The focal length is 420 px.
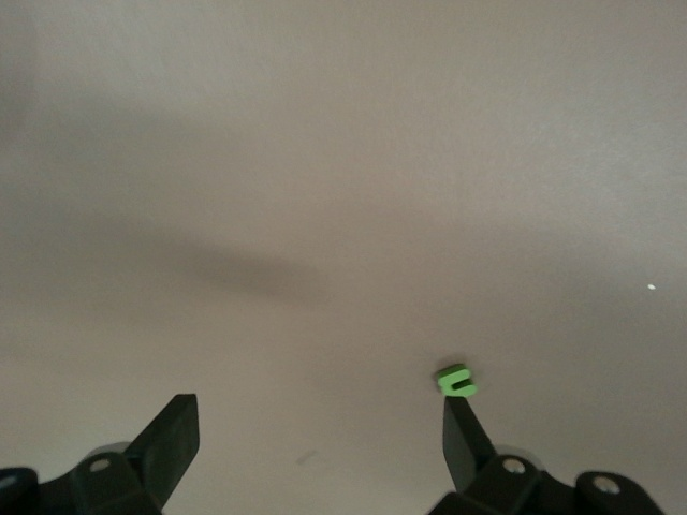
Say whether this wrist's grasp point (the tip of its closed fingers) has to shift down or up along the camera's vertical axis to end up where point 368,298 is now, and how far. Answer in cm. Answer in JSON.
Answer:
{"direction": "up", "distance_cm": 3.6}

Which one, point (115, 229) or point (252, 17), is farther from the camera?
point (115, 229)

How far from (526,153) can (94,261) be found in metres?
0.307

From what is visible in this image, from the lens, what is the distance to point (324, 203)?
28.2 centimetres

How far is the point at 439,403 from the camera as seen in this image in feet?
1.058

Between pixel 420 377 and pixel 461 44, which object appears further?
pixel 420 377

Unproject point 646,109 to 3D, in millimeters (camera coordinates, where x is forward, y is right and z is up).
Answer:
(261, 189, 96)

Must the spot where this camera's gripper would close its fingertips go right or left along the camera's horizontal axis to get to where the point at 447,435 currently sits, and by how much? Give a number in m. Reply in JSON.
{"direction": "right", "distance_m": 0.046}

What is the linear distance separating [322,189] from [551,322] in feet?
0.627

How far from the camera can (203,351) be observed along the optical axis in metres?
0.314

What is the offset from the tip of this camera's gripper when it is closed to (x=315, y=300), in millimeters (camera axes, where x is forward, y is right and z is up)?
(137, -13, 34)

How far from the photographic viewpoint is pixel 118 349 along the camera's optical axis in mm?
315

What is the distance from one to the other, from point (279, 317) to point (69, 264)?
0.155m

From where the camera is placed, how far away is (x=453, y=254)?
0.290 metres

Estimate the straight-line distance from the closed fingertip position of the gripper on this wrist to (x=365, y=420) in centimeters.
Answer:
17.7

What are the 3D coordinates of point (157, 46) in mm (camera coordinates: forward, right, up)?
(256, -118, 134)

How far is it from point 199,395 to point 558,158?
1.023 feet

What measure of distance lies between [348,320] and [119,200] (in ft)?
0.589

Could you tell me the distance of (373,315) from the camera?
0.304 m

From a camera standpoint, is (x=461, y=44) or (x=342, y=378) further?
(x=342, y=378)

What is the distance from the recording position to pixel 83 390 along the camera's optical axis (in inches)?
12.80

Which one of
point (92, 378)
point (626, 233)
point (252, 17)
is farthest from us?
point (92, 378)

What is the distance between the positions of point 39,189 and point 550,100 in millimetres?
344

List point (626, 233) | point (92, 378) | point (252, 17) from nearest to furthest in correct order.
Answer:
point (252, 17), point (626, 233), point (92, 378)

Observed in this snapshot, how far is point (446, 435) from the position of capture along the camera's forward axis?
5.82 inches

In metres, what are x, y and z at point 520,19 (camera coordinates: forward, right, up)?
(0.248, 0.104, 0.146)

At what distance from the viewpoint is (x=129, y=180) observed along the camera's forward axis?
0.917 feet
